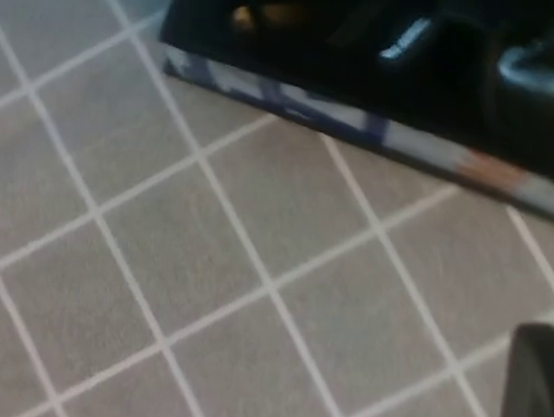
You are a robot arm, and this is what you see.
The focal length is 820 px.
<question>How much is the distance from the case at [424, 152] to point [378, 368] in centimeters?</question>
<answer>Somewhere around 6.9 cm.</answer>
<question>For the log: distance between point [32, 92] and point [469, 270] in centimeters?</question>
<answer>15.5 cm</answer>
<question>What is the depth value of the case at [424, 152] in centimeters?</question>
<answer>The case at [424, 152] sits about 25.5 cm away.</answer>
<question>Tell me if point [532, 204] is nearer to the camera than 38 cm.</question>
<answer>Yes.</answer>
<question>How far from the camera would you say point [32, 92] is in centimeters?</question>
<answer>About 27.7 cm.</answer>
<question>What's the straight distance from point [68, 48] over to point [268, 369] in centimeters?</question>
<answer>About 12.6 cm, straight-line.</answer>
